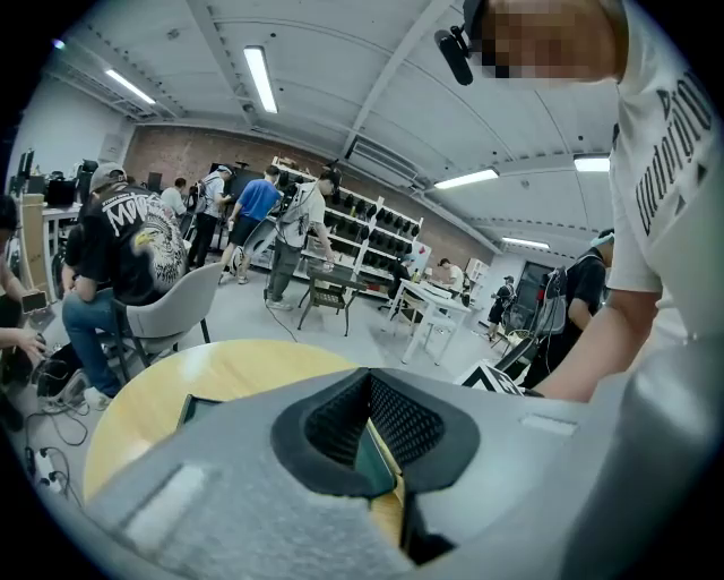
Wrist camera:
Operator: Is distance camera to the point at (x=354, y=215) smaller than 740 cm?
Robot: Yep
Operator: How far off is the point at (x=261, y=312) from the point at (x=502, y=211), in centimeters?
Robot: ~502.8 cm
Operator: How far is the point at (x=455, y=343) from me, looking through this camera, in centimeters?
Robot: ~278.0 cm
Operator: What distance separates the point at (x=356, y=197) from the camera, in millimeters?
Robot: ~3099 mm
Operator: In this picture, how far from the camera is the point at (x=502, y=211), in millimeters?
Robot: ~3146 mm
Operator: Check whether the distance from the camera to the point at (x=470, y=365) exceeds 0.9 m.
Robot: Yep
